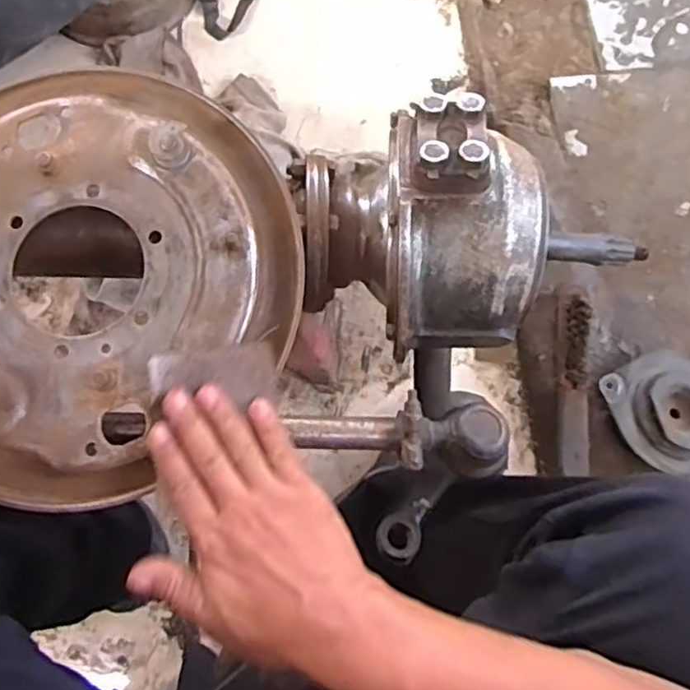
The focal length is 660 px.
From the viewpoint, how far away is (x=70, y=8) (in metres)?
0.73

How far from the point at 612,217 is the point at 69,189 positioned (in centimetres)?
66.2

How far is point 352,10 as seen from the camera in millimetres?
875

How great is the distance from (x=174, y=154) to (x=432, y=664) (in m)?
0.34

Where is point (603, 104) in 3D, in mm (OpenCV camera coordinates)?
(341, -323, 868)

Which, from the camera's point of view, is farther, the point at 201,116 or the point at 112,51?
the point at 112,51

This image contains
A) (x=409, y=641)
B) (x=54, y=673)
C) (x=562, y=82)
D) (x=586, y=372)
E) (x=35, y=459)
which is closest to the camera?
(x=409, y=641)

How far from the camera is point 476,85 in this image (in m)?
0.87

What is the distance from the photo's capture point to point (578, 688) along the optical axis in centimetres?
35.2

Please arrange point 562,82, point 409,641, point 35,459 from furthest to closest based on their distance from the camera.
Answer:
point 562,82, point 35,459, point 409,641

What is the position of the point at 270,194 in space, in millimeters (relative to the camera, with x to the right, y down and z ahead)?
(-54, -111, 464)

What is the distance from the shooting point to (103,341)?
0.43m

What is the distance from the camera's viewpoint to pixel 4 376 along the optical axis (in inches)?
16.68

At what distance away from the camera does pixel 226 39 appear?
0.84 meters

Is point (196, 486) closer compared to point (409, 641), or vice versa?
point (409, 641)

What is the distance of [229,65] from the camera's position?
0.84m

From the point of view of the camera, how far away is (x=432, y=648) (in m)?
0.36

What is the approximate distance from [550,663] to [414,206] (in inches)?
10.46

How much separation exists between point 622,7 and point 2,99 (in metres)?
0.83

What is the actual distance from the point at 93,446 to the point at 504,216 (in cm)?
31.3

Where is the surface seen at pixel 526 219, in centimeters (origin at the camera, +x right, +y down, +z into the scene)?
(12.4, -9.0, 45.9)

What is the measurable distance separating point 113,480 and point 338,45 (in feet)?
2.22

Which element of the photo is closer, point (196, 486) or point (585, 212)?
point (196, 486)
